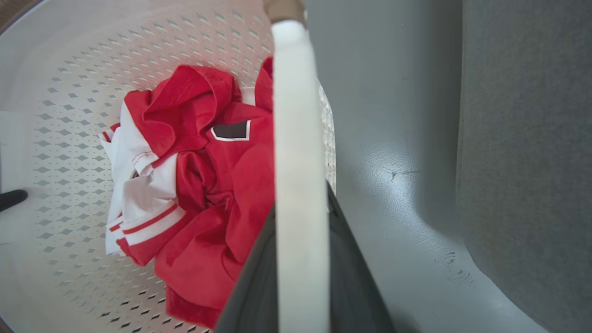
**Question:** What's the z-distance of pixel [446, 233] from the camera in centimetres? Roughly is fine. Answer in a sentence.
**Answer:** It's roughly 33 cm from the lens.

**Question:** What's the z-distance of pixel [161, 188] from the camera in centimetres? Roughly is fine. Answer in a sentence.
**Answer:** It's roughly 19 cm from the lens.

**Question:** What's the z-distance of pixel [406, 219] from the camera in centimetres? Roughly is fine. Answer in a sentence.
**Answer:** It's roughly 35 cm from the lens.

